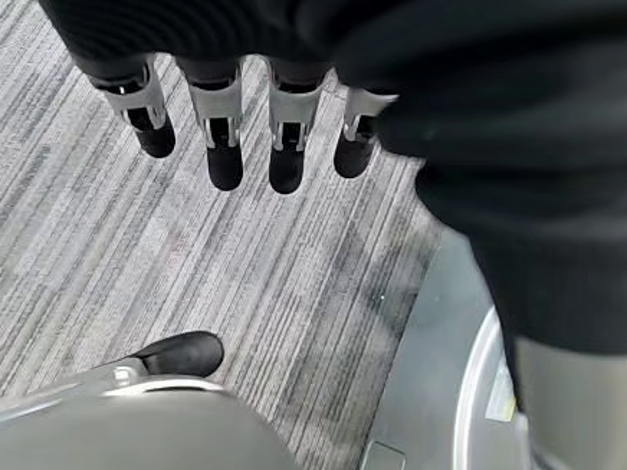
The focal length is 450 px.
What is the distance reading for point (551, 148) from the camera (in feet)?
0.227

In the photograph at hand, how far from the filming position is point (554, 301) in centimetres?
8.6

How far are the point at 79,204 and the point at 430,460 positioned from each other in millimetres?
520

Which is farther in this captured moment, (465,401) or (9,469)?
(465,401)

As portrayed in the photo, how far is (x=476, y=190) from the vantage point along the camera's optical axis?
7.8 cm

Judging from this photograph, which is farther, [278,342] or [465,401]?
[278,342]

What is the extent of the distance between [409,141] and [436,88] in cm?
1.1

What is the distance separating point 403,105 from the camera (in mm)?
77

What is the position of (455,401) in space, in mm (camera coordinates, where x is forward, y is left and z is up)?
(464, -140, -168)

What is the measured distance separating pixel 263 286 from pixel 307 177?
180mm

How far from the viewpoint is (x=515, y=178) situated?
0.080 metres

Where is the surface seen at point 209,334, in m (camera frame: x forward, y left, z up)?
(0.562, 0.134, -0.128)

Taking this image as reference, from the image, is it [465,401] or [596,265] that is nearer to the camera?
[596,265]

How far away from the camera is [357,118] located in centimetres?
15.2

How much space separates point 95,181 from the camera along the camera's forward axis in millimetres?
593

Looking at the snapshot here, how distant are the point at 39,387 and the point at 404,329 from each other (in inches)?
19.48

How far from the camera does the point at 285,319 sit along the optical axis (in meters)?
0.631
